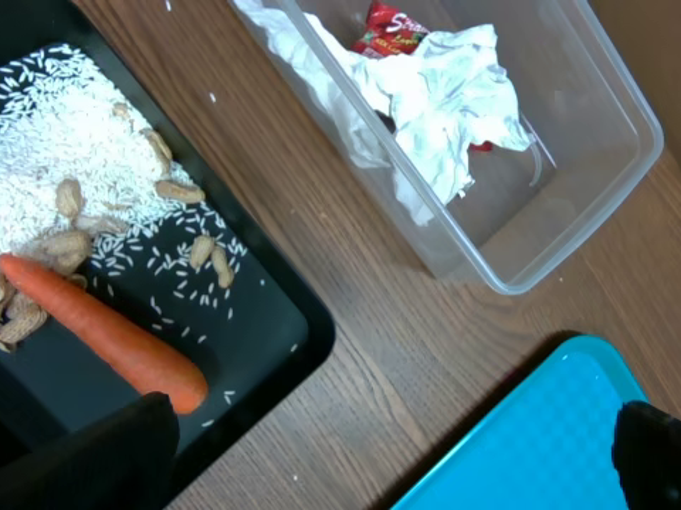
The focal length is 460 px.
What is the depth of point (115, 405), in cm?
27.8
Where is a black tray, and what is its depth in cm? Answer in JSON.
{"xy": [47, 388], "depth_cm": 26.8}
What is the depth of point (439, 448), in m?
0.356
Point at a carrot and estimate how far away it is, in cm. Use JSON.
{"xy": [151, 366], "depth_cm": 26.4}
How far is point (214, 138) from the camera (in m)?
0.317
